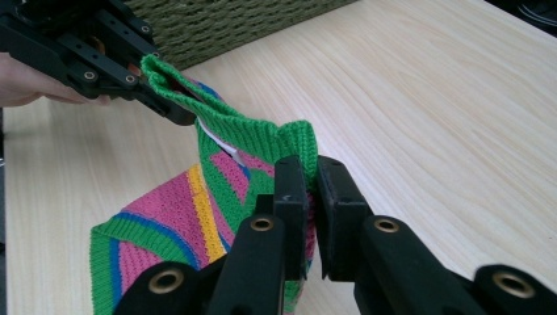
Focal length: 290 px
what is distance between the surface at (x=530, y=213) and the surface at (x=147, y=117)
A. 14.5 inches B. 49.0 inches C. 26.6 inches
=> A
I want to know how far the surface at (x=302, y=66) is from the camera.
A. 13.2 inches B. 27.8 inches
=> A
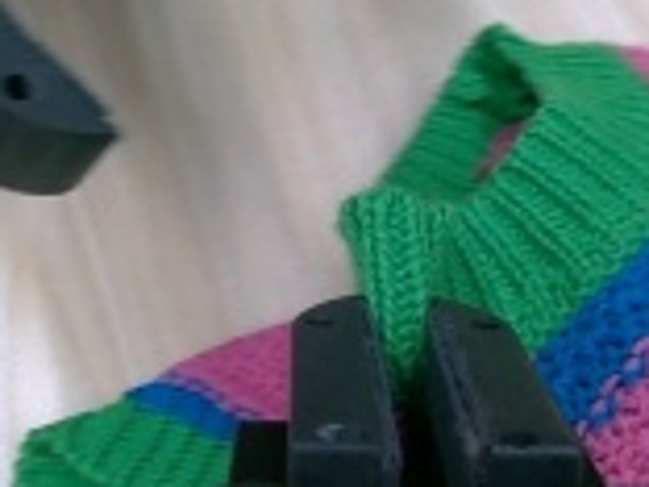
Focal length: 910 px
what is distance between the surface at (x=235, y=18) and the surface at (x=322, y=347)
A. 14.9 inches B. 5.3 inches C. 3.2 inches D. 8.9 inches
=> B
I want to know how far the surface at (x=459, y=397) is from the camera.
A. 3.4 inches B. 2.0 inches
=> A
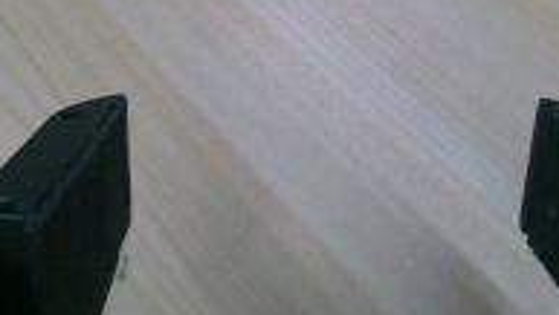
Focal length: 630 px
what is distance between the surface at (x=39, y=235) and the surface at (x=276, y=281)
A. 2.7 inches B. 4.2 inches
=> A
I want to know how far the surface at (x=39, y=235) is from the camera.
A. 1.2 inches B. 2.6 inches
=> B
